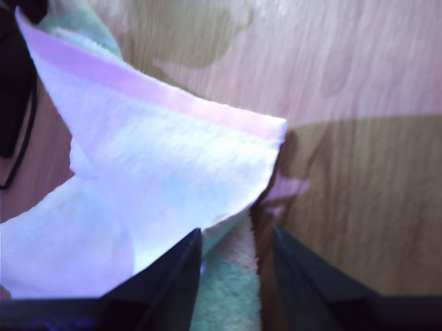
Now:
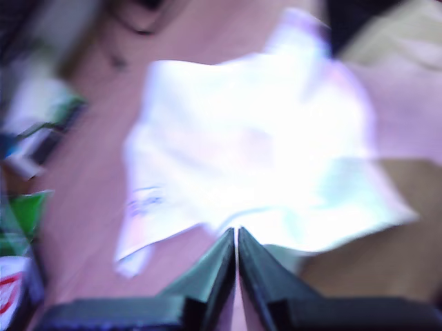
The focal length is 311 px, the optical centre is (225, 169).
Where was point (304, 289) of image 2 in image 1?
on the gripper
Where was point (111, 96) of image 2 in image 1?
out of view
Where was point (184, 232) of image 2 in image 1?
out of view
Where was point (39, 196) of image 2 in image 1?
out of view
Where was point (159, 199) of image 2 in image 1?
out of view
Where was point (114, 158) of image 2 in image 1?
out of view
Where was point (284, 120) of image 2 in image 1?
hidden
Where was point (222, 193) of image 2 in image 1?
out of view
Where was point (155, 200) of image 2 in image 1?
out of view
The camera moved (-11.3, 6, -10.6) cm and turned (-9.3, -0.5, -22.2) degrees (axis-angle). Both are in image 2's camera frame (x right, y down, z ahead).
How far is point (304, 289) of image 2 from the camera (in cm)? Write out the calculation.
In image 1: it moves with the camera, so can't triangulate
Depth ~ 8.2 cm
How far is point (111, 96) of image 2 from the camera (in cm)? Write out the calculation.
In image 1: out of view, so can't triangulate
Depth ~ 46.1 cm
